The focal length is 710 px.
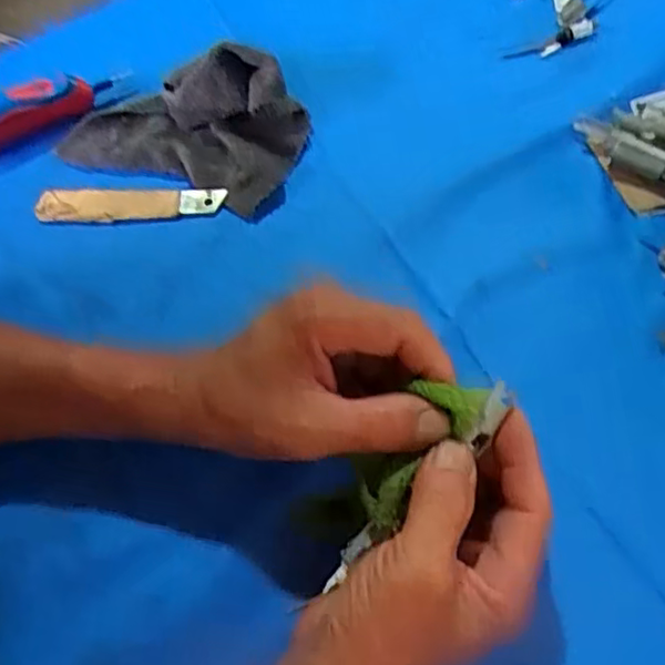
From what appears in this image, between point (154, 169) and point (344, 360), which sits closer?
point (344, 360)

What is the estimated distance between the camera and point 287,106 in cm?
47.8

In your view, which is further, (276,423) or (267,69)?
(267,69)

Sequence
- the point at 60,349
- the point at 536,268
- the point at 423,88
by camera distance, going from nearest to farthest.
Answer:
the point at 60,349 → the point at 536,268 → the point at 423,88

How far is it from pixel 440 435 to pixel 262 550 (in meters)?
0.126

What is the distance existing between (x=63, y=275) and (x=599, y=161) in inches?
14.09

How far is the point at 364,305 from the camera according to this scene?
0.325 m

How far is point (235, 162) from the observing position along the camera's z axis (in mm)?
474

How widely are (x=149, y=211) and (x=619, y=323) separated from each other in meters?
0.302

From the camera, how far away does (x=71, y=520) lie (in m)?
0.376

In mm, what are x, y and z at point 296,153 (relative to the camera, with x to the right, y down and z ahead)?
(-25, -123, 490)

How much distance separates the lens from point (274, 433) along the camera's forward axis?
31.8 centimetres

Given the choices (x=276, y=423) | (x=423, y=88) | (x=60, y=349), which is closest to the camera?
(x=276, y=423)

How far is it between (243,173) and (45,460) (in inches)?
8.65

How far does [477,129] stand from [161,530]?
0.372 meters

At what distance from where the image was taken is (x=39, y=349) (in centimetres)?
35.9

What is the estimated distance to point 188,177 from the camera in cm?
46.9

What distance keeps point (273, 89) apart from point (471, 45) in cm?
17.6

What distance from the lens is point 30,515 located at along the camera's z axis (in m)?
0.378

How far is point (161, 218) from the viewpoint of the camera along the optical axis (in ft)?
1.522

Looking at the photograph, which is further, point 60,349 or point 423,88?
point 423,88

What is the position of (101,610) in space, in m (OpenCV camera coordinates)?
(-0.115, 0.138, 0.355)

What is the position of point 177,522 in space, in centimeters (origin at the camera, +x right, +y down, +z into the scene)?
(-8.3, 10.2, 38.4)
